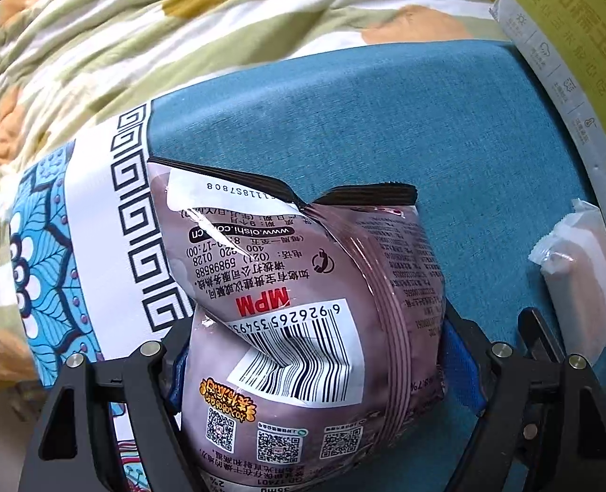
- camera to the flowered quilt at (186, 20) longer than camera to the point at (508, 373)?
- Yes.
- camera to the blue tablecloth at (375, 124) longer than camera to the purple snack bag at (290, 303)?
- Yes.
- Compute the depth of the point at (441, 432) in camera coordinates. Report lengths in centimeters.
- 11.8 centimeters.
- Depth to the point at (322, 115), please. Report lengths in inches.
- 5.4 inches.
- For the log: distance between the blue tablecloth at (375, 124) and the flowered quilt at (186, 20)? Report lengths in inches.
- 16.6 inches.
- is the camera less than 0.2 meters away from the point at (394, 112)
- Yes.
